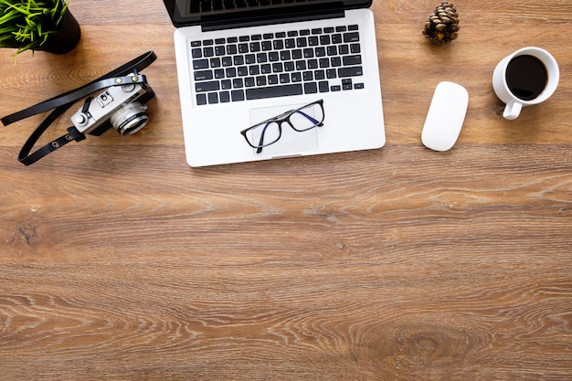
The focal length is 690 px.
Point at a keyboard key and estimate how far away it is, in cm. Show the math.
Position in the image: (274, 91)
Endpoints: (246, 94), (301, 89)
Size in pixels = √((301 − 246)² + (94 − 89)²) = 55 px
Real size ≈ 8.9 cm
Depth = focal length × real size ÷ size in pixels = 690 × 8.9 ÷ 55 = 111.7 cm
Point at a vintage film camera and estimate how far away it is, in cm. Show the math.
Position in the image: (115, 110)
Endpoints: (73, 124), (154, 95)
Size in pixels = √((154 − 73)² + (124 − 95)²) = 86 px
Real size ≈ 13.3 cm
Depth = focal length × real size ÷ size in pixels = 690 × 13.3 ÷ 86 = 106.7 cm
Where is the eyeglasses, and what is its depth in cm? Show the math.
Position in the image: (276, 122)
Endpoints: (247, 140), (323, 110)
Size in pixels = √((323 − 247)² + (140 − 110)²) = 82 px
Real size ≈ 13.0 cm
Depth = focal length × real size ÷ size in pixels = 690 × 13.0 ÷ 82 = 109.4 cm
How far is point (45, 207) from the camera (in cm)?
113.8
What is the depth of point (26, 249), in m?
1.14
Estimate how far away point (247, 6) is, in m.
1.08
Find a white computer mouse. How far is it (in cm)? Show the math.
Position in the image: (445, 116)
Endpoints: (435, 150), (456, 83)
Size in pixels = √((456 − 435)² + (150 − 83)²) = 70 px
Real size ≈ 11.1 cm
Depth = focal length × real size ÷ size in pixels = 690 × 11.1 ÷ 70 = 109.4 cm
